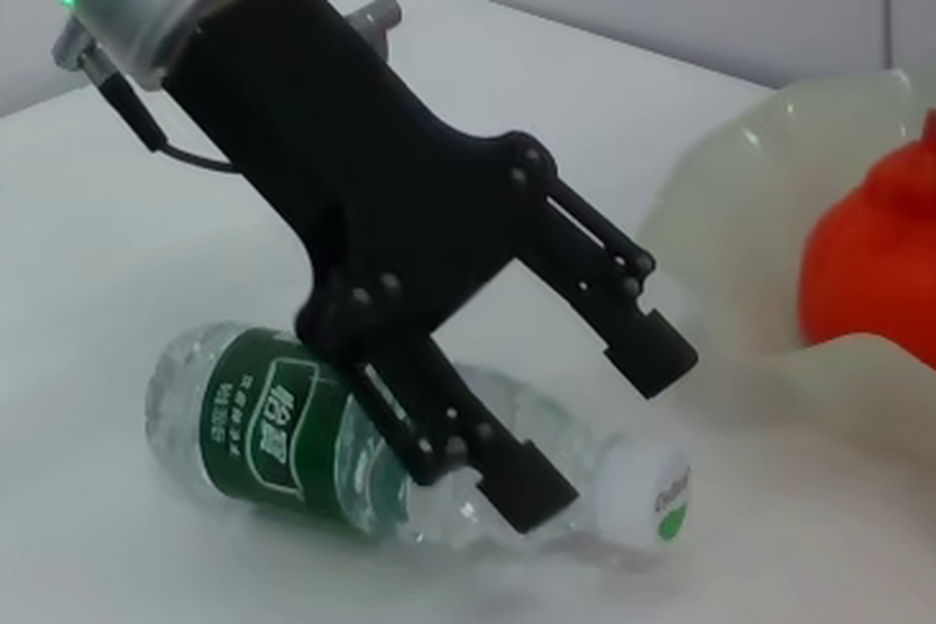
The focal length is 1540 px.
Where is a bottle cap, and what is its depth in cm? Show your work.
Position in the image: (643, 487)
Edges: (643, 441), (643, 551)
Size in the image = 551 - 441 = 110 px
True size ≈ 3.2 cm
Depth = focal length · true size / size in the image = 1540 · 3.2 / 110 = 44.8 cm
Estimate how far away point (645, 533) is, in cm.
44.6
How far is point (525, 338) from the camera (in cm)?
59.3
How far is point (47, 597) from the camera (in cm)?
52.1
